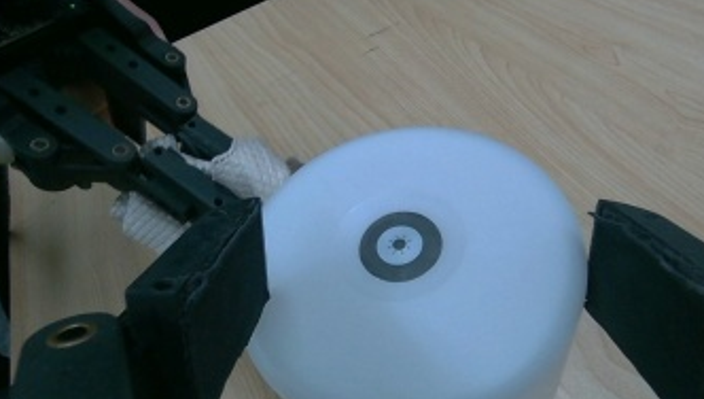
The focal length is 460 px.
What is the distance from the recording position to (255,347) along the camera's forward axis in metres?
0.099

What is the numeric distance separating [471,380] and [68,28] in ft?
0.598

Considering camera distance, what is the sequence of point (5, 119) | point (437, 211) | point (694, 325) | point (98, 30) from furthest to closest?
point (98, 30), point (5, 119), point (437, 211), point (694, 325)

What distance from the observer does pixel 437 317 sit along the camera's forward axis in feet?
0.301

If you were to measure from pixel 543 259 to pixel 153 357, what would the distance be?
7.3 cm

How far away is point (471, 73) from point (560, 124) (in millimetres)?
81

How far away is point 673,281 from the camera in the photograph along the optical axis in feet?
0.209

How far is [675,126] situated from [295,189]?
0.247 meters

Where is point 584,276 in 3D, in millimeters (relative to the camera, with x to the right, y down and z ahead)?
(44, 15, 85)

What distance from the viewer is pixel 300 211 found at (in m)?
0.120

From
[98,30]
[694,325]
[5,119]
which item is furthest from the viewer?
[98,30]

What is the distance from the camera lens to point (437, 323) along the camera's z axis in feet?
0.298

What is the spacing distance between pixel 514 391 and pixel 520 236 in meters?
0.032

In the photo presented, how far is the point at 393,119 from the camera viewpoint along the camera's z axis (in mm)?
320

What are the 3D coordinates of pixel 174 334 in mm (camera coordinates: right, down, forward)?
(-24, 18, 64)

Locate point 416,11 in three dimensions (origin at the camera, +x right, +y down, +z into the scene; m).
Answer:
(0.058, -0.166, 0.404)

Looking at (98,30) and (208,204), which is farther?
(98,30)

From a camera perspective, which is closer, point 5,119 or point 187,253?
point 187,253

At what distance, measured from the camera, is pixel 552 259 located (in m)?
0.092

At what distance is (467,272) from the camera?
0.096 meters

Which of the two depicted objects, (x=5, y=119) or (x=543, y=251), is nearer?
(x=543, y=251)

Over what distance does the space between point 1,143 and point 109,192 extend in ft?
0.665

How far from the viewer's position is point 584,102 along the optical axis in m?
0.286
